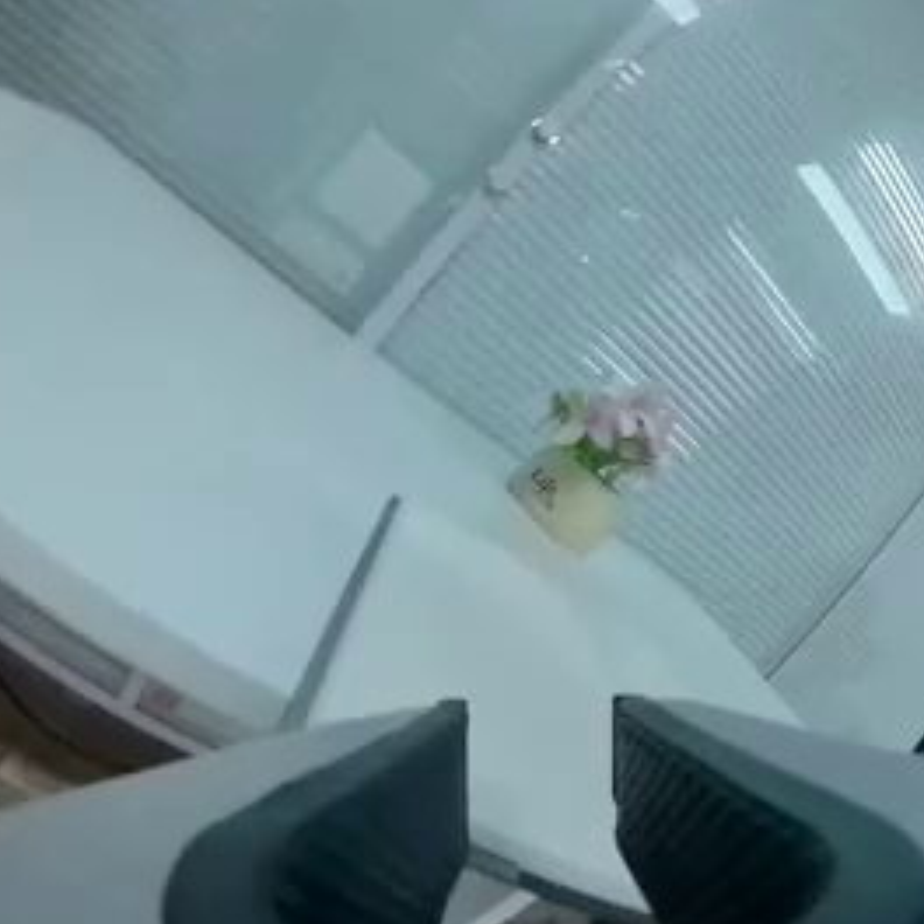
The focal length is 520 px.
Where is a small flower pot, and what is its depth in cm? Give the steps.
Location: (558, 491)
Edge pixels: (530, 460), (606, 536)
Size in the image = √((606 - 530)² + (536 - 460)²) = 107 px
Physical size ≈ 11.8 cm
Depth = focal length × physical size / size in the image = 520 × 11.8 / 107 = 57.3 cm
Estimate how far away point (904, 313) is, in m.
0.901
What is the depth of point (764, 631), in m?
1.053
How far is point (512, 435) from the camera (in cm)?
79.2
